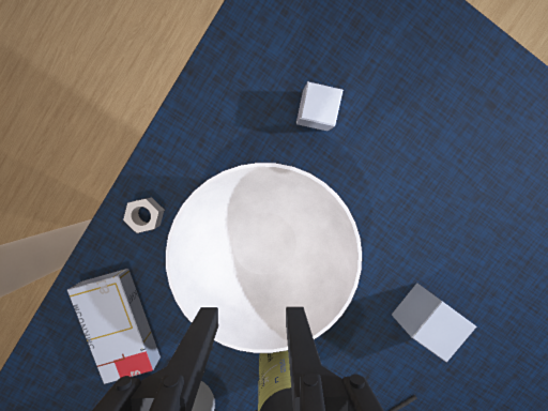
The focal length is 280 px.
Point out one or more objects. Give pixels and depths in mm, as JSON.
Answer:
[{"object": "nut", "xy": [135, 218], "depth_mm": 300}, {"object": "block", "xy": [319, 106], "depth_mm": 268}, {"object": "box", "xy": [115, 325], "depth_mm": 299}, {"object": "bowl", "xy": [263, 254], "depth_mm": 315}]

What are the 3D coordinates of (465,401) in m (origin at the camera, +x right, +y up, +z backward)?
(0.236, -0.243, -0.352)

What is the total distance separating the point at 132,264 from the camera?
0.315 m

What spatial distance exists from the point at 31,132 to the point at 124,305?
939 millimetres

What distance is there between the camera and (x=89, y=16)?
878 millimetres

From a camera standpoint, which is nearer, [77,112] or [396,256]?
[396,256]

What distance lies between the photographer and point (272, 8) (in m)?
0.289

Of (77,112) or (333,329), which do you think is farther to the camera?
(77,112)

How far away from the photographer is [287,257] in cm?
31.7

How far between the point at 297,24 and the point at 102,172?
2.876 feet

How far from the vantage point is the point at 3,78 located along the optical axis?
89.0 cm

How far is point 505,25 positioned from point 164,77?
111.8cm

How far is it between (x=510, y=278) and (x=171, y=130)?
420 mm

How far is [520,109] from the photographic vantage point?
310mm

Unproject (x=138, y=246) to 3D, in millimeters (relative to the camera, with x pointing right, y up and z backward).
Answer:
(-149, -45, -313)

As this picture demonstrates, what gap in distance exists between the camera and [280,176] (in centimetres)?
26.8

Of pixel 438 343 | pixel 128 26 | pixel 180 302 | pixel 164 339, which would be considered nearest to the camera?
pixel 180 302

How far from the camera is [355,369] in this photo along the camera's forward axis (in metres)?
0.341
